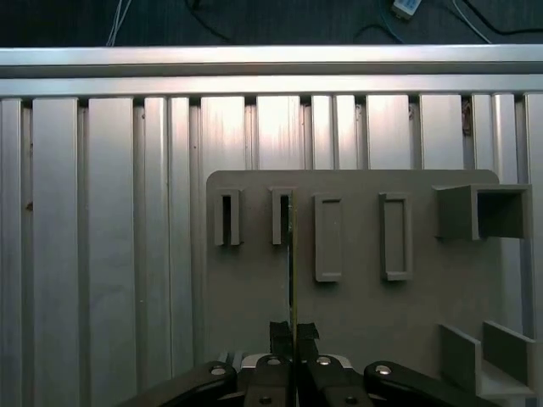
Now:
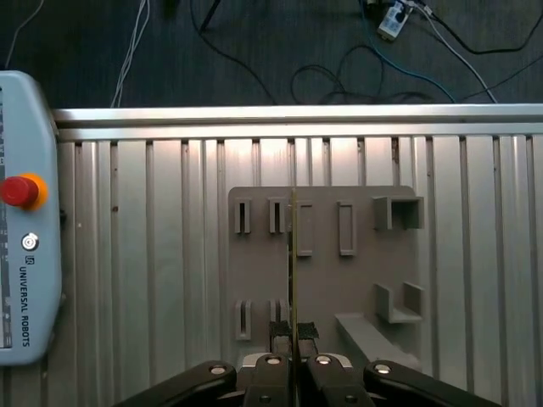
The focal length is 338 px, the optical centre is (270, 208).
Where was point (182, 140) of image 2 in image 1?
[135, 98]
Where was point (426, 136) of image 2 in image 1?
[514, 93]
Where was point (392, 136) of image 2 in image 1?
[462, 94]
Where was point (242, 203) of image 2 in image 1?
[226, 195]
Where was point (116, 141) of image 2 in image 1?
[31, 99]
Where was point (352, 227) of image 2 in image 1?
[405, 236]
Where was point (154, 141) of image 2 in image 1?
[91, 99]
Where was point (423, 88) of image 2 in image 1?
hidden
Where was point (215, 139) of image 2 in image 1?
[187, 97]
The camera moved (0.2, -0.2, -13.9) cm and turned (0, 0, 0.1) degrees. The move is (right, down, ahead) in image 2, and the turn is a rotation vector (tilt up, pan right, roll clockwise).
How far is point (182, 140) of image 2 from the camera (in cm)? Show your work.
Match in image 1: (135, 98)
Lens distortion: small
With the camera's turn undone = (135, 98) rotated by (0, 0, -0.1) degrees = (135, 98)
Shift in x = 135 − 182 = -47 px
Pixels from centre = 135 − 270 = -135 px
Depth = (focal length × move right − pixels from centre × move ahead) / shift = (338 × 0.2 − (-135) × (-13.9)) / (-47) = (67.6 − 1876.5) / (-47) = -1808.9 / (-47) = 38.5 cm
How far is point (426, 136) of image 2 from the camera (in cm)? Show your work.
Match in image 1: (514, 93)
Lens distortion: small
With the camera's turn undone = (514, 93) rotated by (0, 0, -0.1) degrees = (514, 93)
Shift in x = 514 − 426 = 88 px
Pixels from centre = 514 − 270 = 244 px
Depth = (focal length × move right − pixels from centre × move ahead) / shift = (338 × 0.2 − 244 × (-13.9)) / 88 = (67.6 − (-3391.6)) / 88 = 3459.2 / 88 = 39.3 cm
